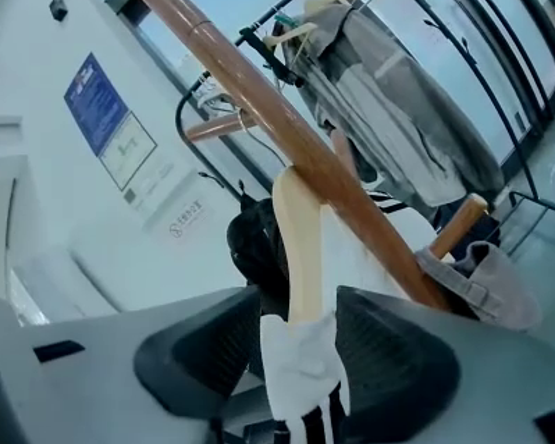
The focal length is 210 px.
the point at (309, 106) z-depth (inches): 30
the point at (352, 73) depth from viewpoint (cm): 50
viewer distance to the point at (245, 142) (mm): 997
